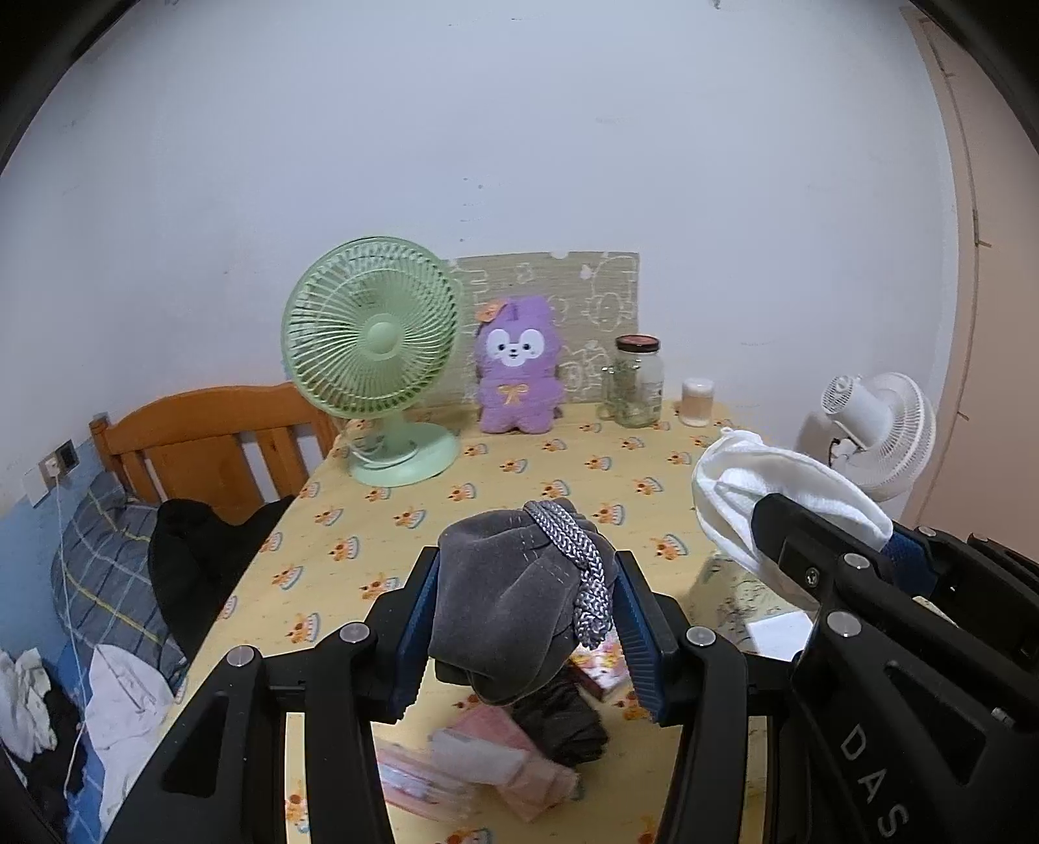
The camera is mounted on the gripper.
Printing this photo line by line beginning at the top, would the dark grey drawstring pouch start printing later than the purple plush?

Yes

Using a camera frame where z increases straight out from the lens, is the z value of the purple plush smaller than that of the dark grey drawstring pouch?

No

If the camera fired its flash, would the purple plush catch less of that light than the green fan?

Yes

